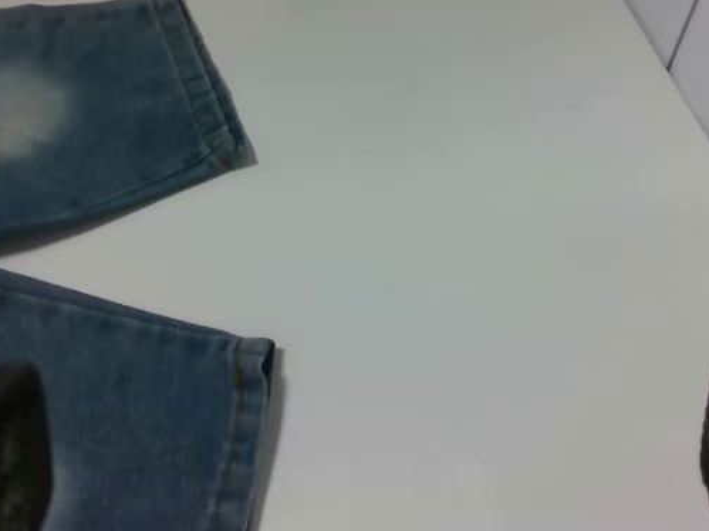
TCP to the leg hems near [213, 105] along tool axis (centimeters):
42.2
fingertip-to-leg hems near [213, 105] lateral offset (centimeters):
7.7 left
